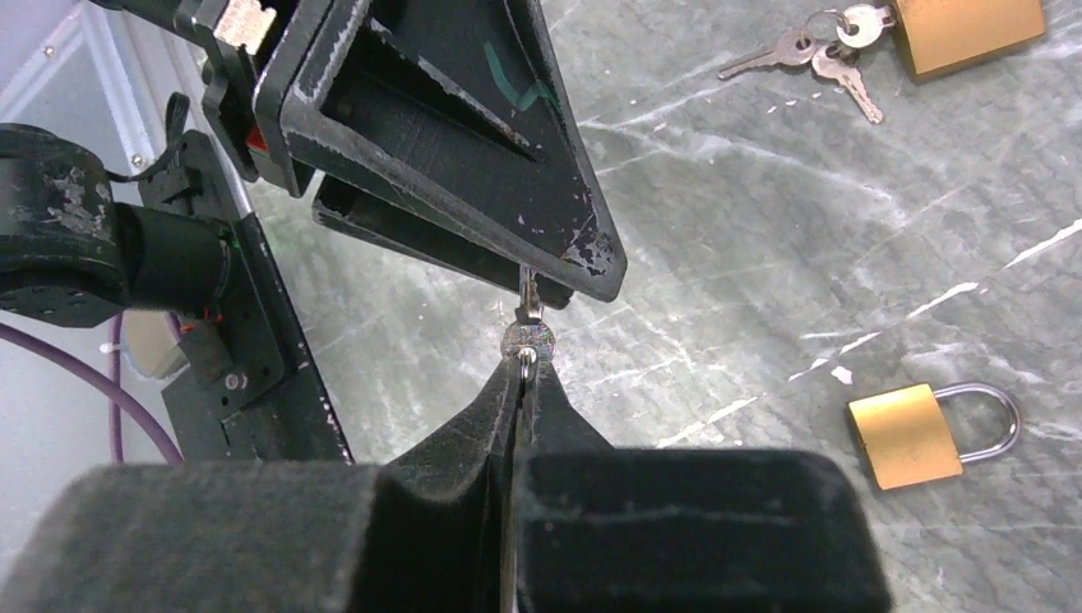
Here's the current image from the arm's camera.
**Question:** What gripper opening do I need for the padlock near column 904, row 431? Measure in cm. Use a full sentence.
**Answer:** The padlock near column 904, row 431 is roughly 3.5 centimeters across.

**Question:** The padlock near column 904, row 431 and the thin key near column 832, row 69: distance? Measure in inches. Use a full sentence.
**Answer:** A string stretched from the padlock near column 904, row 431 to the thin key near column 832, row 69 would measure 6.3 inches.

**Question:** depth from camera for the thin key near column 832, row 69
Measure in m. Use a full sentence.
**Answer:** The thin key near column 832, row 69 lies at roughly 0.250 meters from the camera.

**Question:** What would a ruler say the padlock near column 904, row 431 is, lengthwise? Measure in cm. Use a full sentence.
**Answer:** The longest visible dimension of the padlock near column 904, row 431 is 6.0 centimeters.

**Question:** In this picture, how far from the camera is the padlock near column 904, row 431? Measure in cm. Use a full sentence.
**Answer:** The camera is separated from the padlock near column 904, row 431 by 21.9 centimeters.

